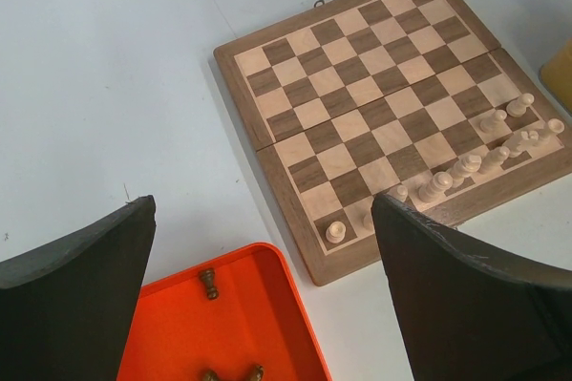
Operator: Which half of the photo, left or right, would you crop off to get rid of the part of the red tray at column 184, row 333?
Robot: Left
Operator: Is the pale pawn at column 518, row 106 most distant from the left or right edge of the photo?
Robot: Left
